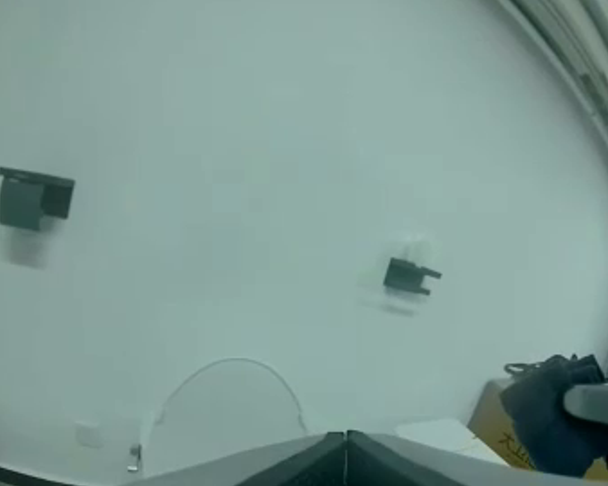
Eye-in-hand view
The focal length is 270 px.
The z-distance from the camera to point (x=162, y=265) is 70.5 centimeters.
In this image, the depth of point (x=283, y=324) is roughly 80.8 centimeters.
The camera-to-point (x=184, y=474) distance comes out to 6.1 centimeters.
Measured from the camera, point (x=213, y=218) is 74.1 centimeters away.
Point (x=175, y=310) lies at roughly 71.5 centimeters from the camera.
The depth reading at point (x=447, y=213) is 97.4 centimeters.
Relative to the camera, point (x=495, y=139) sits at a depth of 103.6 centimeters.
